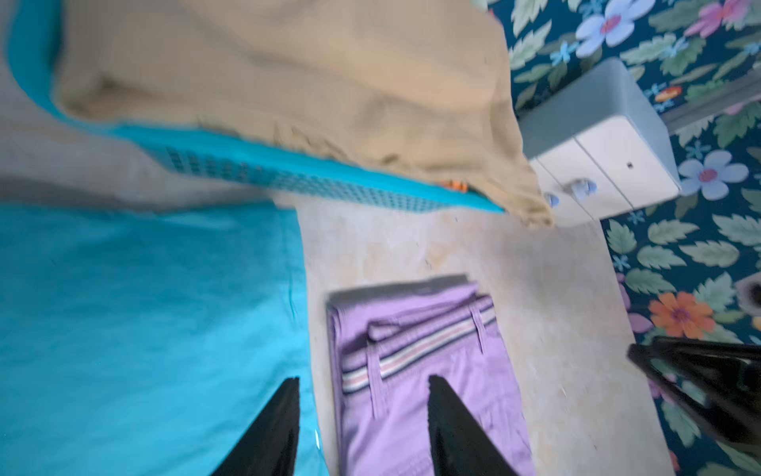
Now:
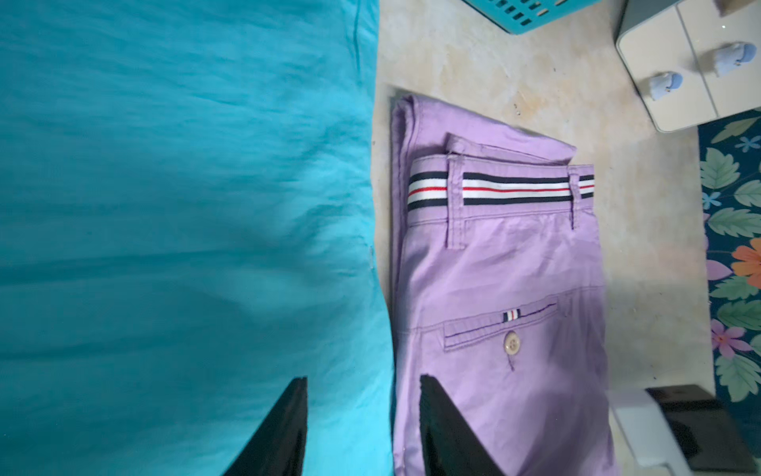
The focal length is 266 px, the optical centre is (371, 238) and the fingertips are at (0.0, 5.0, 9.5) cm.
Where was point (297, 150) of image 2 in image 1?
[256, 389]
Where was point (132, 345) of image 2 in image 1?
out of view
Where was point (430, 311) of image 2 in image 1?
[366, 473]
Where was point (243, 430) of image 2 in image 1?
out of view
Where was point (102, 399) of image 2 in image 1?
out of view
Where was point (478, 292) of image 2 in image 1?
[405, 440]
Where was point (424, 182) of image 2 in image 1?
[351, 374]
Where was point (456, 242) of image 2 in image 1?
[380, 411]
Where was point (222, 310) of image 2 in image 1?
out of view
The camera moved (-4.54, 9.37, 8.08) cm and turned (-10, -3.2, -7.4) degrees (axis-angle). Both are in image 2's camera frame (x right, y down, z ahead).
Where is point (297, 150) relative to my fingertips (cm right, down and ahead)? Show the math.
Same point in image 1: (256, 389)
Lens distortion: small, but non-square pixels can throw off triangulation
Estimated depth ≈ 12.2 cm
Right of the camera ≈ -3.4 cm
Down from the camera ≈ -3.8 cm
From the fingertips = (right, down, depth) - fingertips = (-3.4, -3.8, 12.2) - (0.0, 5.0, 9.5) = (-3.4, -8.8, 2.7) cm
Would the fingertips close on that exact spot? no
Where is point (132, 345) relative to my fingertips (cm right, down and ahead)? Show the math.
Same point in image 1: out of view, so can't triangulate
Estimated depth ≈ 9.6 cm
Right of the camera ≈ -8.6 cm
Down from the camera ≈ 3.6 cm
From the fingertips = (right, down, depth) - fingertips = (-8.6, 3.6, 9.6) - (0.0, 5.0, 9.5) = (-8.6, -1.4, 0.1) cm
Would the fingertips close on that exact spot? no
